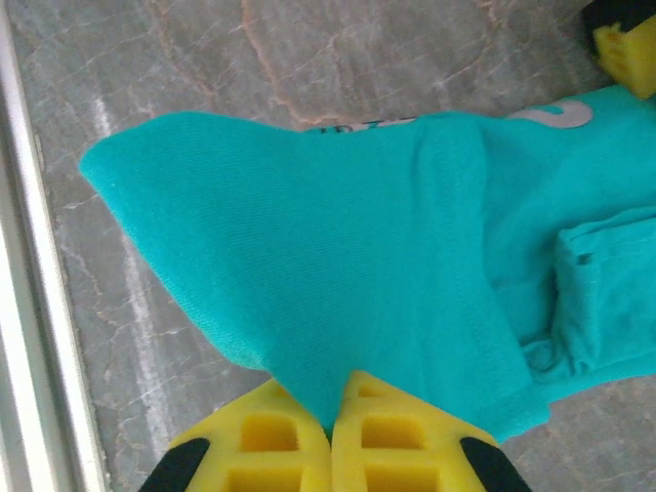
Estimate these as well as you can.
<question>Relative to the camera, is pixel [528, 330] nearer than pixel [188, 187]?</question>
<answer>no</answer>
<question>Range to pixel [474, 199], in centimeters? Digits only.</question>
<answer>19.1</answer>
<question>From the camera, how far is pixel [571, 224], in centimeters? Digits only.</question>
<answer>20.2</answer>
